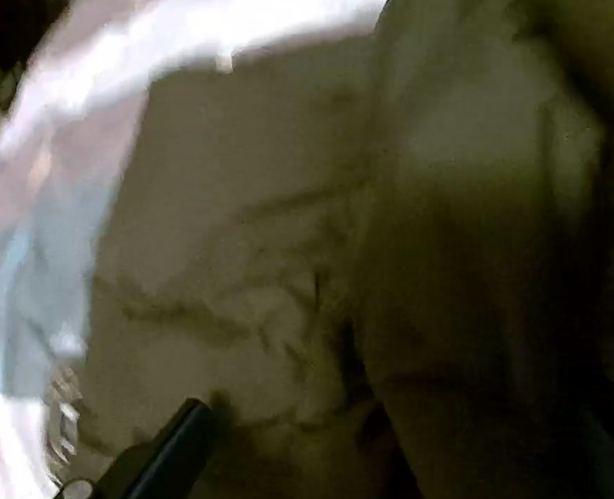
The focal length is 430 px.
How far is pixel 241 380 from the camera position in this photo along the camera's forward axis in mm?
126

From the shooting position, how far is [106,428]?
0.14 meters

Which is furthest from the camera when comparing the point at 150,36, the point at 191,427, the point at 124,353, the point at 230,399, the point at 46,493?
the point at 150,36

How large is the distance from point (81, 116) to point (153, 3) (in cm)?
17.2

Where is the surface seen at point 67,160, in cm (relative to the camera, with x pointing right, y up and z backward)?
(-20.0, 7.5, -31.5)

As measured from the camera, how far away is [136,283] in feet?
0.52

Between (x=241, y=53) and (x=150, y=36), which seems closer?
(x=241, y=53)

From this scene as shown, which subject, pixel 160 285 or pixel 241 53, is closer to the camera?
pixel 160 285

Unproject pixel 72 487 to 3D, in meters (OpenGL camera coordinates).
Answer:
(-0.051, -0.047, -0.070)

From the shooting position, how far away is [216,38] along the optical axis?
31.1 cm

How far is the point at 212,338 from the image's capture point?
13.6cm

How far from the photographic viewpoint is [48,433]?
0.685ft

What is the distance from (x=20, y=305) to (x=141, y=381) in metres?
0.20

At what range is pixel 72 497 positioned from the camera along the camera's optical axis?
0.220 feet

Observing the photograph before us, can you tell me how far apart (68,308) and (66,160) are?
140 mm

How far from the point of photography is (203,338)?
13.7 cm

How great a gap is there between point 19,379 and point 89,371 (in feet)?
0.45

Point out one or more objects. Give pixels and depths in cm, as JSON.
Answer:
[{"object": "bed sheet", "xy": [35, 268], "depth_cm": 27.3}]
